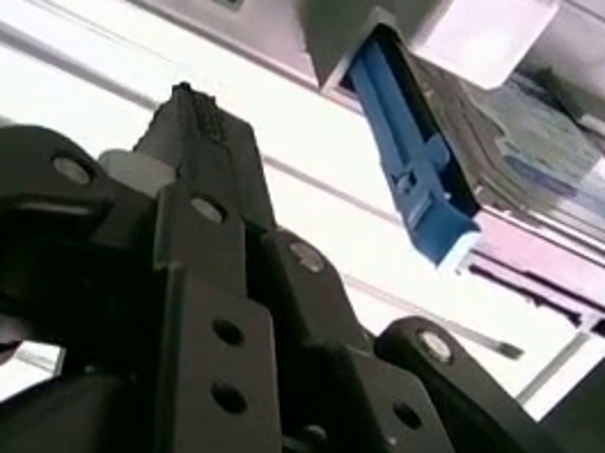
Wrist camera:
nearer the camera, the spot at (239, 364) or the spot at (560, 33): spot at (239, 364)
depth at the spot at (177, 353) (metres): 0.09
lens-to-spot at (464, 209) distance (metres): 0.25
